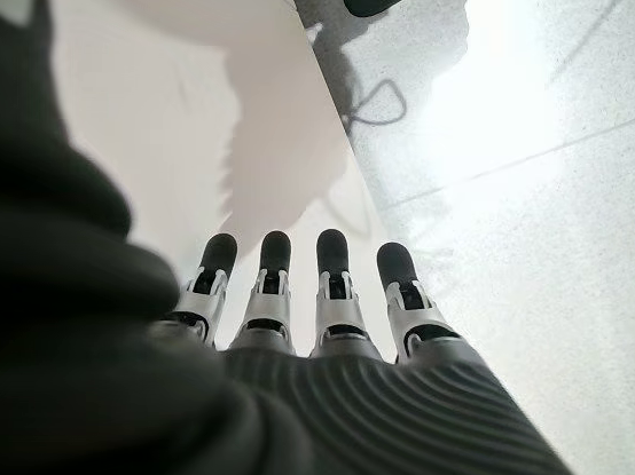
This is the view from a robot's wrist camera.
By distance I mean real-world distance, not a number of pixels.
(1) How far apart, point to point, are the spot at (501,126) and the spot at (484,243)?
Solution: 17.0 centimetres
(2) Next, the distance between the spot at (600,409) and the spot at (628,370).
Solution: 8.3 centimetres
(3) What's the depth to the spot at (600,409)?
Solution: 59.5 centimetres
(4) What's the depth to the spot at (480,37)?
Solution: 48.5 centimetres
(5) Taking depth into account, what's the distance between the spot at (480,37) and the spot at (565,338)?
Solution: 46.3 centimetres
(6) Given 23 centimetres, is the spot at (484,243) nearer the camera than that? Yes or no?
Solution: no
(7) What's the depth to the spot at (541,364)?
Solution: 59.5 centimetres
